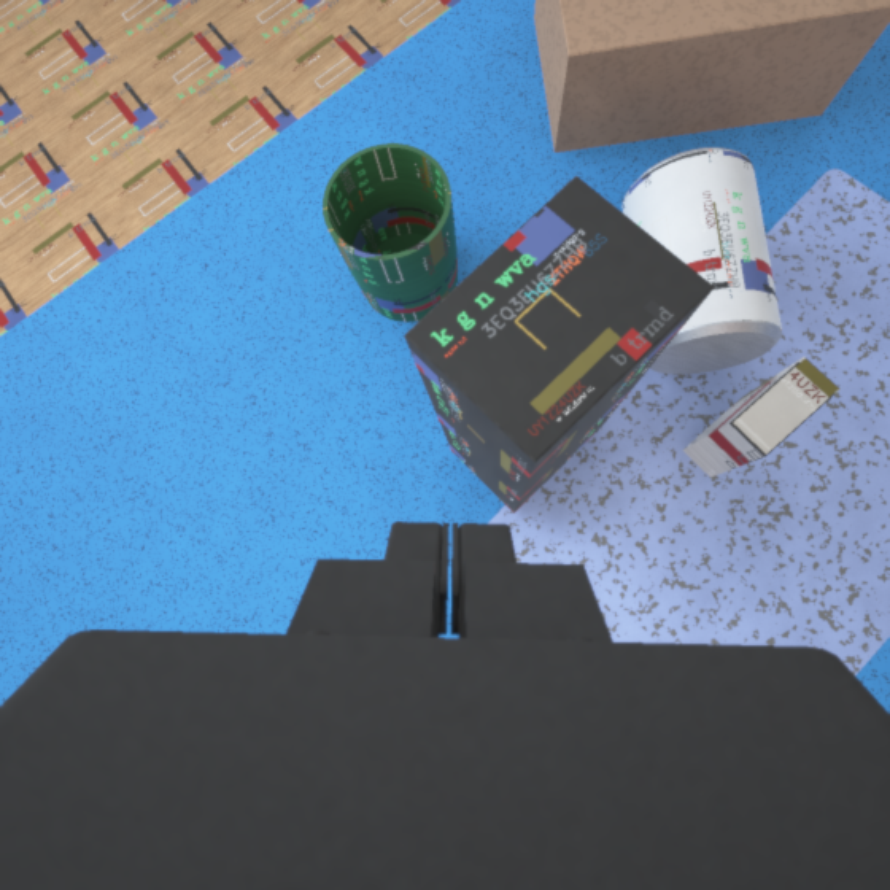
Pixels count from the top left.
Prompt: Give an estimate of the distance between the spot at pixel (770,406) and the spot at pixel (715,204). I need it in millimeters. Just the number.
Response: 113

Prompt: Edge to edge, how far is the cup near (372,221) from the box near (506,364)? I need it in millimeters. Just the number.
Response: 74

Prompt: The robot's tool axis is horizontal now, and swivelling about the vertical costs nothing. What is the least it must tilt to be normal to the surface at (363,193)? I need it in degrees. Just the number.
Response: 1

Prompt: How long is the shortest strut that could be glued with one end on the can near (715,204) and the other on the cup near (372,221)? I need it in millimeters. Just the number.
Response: 105

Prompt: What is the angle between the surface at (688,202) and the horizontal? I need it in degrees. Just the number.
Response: 21

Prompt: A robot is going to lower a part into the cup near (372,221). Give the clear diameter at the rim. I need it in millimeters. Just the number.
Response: 66

